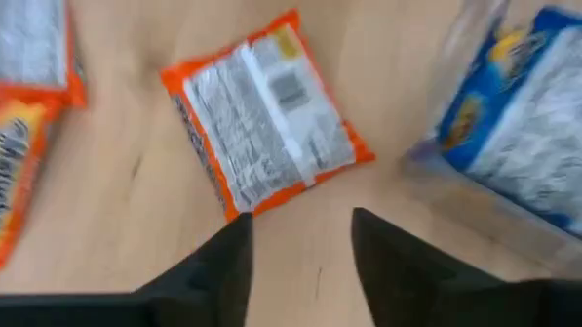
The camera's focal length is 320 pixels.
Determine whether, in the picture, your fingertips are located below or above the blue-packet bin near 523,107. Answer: In the picture, the fingertips are below the blue-packet bin near 523,107.
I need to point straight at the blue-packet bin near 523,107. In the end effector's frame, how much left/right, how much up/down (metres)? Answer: Move 0.125 metres right and 0.031 metres up.
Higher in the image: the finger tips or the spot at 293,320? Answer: The finger tips are higher in the image.
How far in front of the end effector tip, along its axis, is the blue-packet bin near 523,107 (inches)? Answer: 2.9 inches or so.
